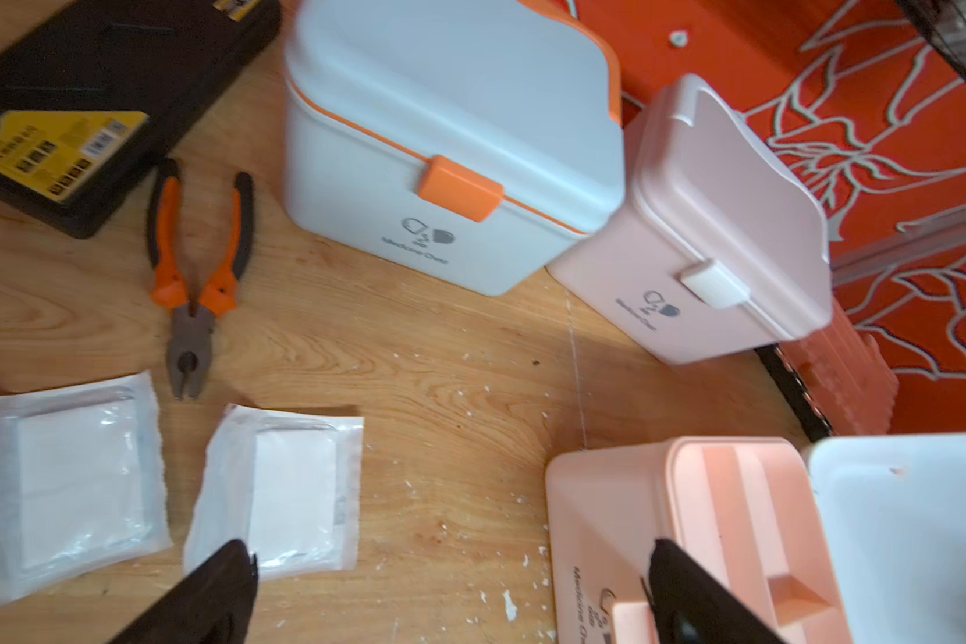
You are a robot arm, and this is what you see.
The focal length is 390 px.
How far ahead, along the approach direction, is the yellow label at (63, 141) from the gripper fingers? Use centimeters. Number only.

20.3

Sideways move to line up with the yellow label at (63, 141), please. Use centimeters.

left 24.0

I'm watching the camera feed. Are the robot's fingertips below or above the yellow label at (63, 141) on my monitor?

below

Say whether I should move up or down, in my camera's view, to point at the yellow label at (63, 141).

up

